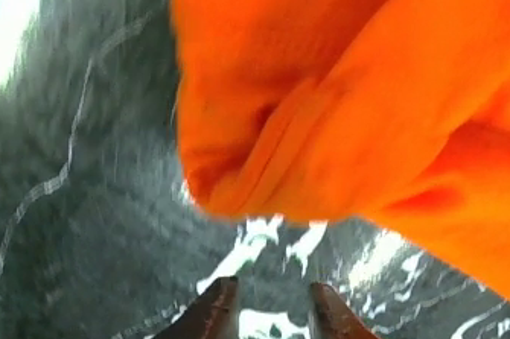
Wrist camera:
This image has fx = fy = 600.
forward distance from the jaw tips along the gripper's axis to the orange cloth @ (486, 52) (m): 0.041
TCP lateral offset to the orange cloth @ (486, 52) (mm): right by 51
